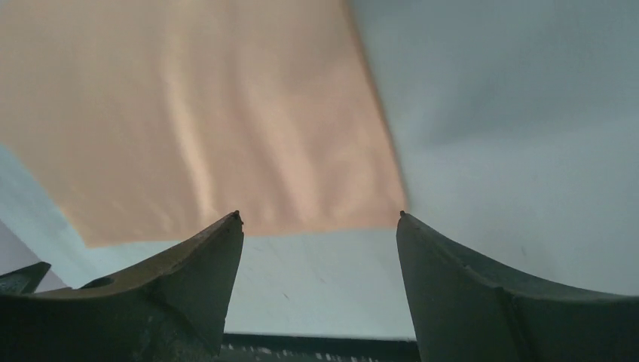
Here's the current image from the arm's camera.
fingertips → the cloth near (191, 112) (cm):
14.4
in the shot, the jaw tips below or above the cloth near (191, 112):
below
